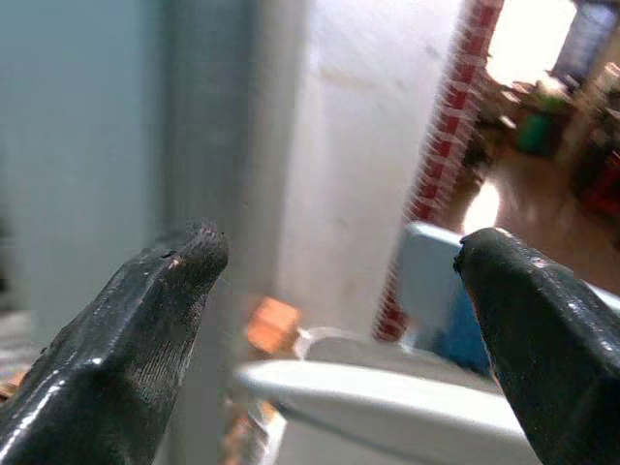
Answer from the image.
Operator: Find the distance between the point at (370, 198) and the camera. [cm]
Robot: about 92.6 cm
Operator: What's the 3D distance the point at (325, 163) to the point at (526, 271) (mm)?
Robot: about 872 mm
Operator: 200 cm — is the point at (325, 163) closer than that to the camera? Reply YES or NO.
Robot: YES
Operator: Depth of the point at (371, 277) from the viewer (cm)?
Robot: about 100.3 cm
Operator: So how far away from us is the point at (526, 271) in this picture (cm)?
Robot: about 7.6 cm
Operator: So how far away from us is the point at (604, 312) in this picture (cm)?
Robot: about 6.4 cm
